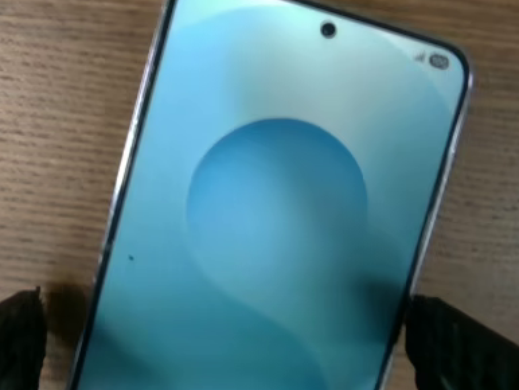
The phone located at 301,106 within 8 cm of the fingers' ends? yes
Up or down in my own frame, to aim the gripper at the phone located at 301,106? up
